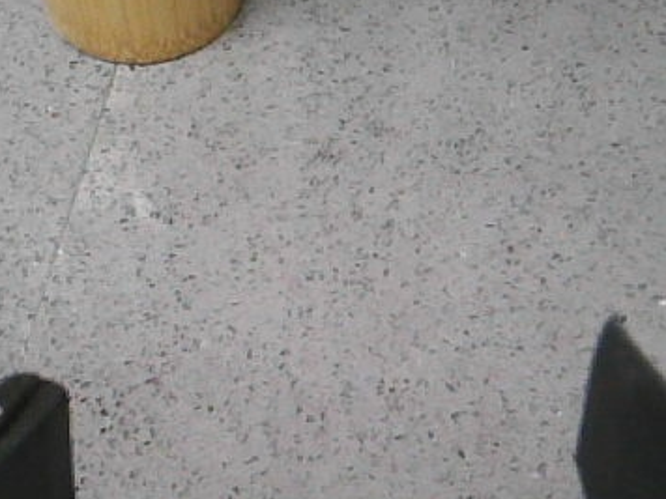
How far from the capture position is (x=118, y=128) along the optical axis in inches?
12.98

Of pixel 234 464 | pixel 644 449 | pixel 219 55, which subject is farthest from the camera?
pixel 219 55

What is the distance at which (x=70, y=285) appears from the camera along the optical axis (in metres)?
0.300

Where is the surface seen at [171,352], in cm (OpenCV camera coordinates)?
(-5.1, 3.2, 29.0)

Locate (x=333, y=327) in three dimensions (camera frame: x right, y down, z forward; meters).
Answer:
(0.000, 0.025, 0.295)

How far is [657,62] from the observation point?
0.352 meters

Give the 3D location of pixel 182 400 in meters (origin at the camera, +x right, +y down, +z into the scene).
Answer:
(-0.046, 0.046, 0.282)

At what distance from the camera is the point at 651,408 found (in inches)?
3.91

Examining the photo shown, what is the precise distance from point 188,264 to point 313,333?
48 millimetres

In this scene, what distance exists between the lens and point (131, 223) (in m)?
0.311

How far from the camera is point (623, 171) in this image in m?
0.328

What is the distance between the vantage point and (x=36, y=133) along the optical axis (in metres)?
0.327

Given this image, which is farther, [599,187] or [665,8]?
[665,8]

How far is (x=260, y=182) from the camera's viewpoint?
1.052 ft

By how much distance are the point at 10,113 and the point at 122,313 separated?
9.4 cm

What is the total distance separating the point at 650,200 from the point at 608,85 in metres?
0.051

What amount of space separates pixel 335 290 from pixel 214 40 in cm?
11.6

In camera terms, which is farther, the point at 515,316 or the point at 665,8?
the point at 665,8

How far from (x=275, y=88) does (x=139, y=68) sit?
2.08 inches

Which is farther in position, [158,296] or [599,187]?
[599,187]

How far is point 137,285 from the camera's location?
300 mm

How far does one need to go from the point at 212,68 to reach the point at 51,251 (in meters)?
0.093

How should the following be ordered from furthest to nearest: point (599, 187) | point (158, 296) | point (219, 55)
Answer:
1. point (219, 55)
2. point (599, 187)
3. point (158, 296)
